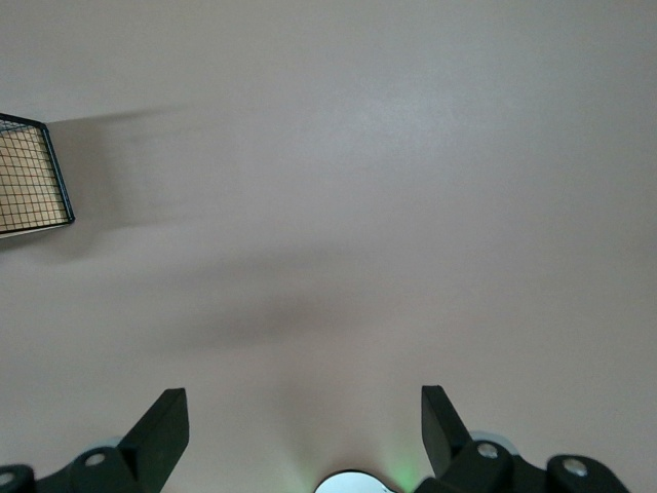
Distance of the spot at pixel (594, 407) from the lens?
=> I'd say 0.665 meters.
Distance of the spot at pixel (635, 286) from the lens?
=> I'd say 0.627 meters.
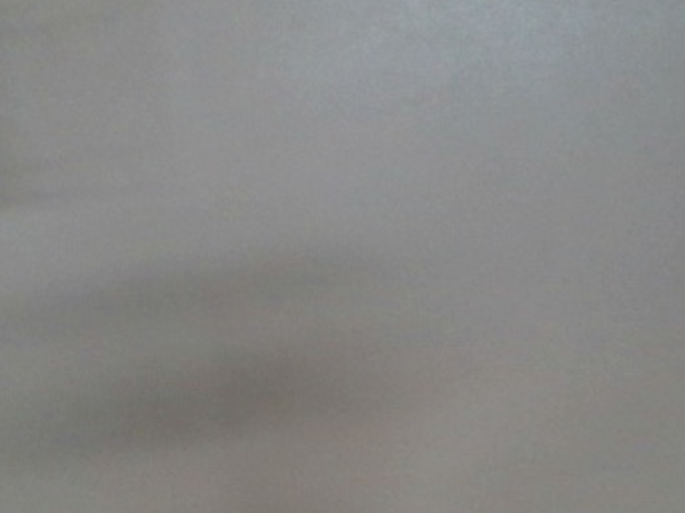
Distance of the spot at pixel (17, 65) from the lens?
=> I'd say 0.607 meters.
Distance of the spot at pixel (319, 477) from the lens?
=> I'd say 0.662 meters.
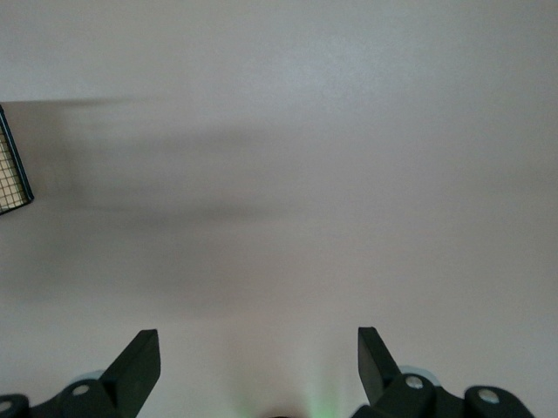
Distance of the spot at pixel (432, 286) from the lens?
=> I'd say 0.615 meters.
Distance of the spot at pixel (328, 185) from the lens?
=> I'd say 0.553 meters.
